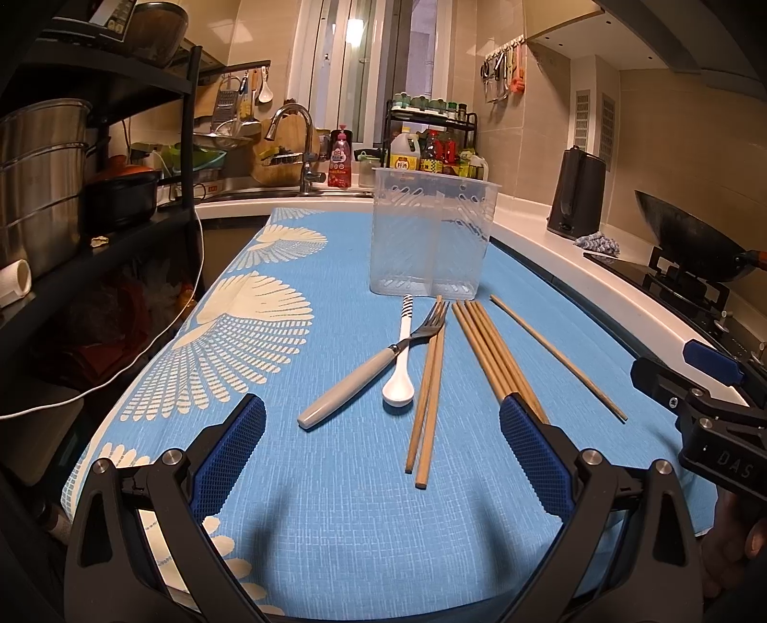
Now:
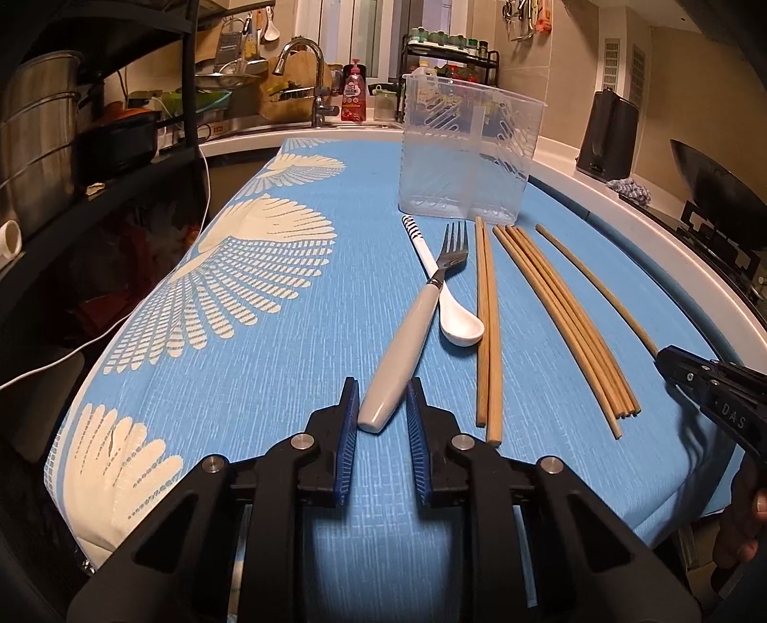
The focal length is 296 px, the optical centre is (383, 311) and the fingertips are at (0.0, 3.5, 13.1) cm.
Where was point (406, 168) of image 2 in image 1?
[376, 251]
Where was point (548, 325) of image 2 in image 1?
[484, 392]
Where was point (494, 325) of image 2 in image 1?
[434, 393]
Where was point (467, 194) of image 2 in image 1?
[430, 273]
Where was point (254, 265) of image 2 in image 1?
[245, 341]
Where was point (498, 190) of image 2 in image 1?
[457, 267]
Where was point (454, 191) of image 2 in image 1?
[419, 270]
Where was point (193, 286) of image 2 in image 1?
[196, 356]
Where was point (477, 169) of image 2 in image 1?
[437, 251]
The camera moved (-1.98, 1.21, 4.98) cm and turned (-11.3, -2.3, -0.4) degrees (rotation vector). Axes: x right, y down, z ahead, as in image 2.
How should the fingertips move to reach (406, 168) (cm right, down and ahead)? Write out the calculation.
In image 1: (376, 251)
Lens distortion: too large to triangulate
Depth by eye ≈ 28.4 cm
Right of the camera ≈ 2.3 cm
Down from the camera ≈ -15.0 cm
From the fingertips = (right, down, depth) − fingertips = (2.3, -15.0, 28.4) − (0.0, 3.5, 13.1) = (2.3, -18.5, 15.3) cm
Between the fingers? no
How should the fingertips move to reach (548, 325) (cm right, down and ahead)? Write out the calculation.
In image 1: (484, 392)
Lens distortion: too large to triangulate
Depth by eye ≈ 17.4 cm
Right of the camera ≈ 10.9 cm
Down from the camera ≈ 0.9 cm
From the fingertips = (right, down, depth) − fingertips = (10.9, 0.9, 17.4) − (0.0, 3.5, 13.1) = (10.9, -2.6, 4.3) cm
Between the fingers? no
